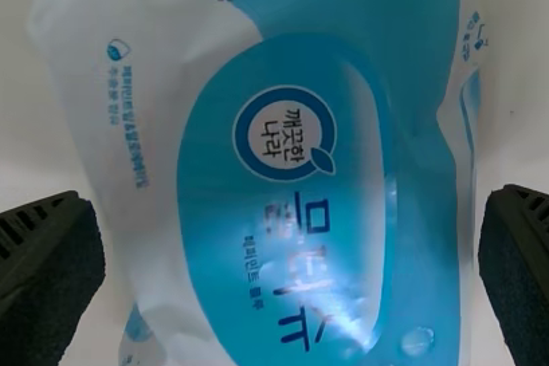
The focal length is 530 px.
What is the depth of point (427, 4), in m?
0.104
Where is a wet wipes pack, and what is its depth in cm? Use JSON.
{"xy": [263, 62], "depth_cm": 9.3}
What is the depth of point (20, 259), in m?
0.090
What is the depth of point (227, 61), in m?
0.093
